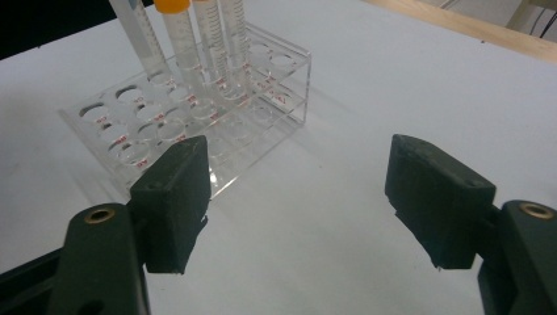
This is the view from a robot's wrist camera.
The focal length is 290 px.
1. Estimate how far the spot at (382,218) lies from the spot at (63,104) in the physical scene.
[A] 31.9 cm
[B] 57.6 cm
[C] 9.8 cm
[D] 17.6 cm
A
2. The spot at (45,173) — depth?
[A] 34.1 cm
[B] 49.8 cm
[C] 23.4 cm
C
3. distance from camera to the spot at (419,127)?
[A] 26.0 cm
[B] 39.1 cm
A
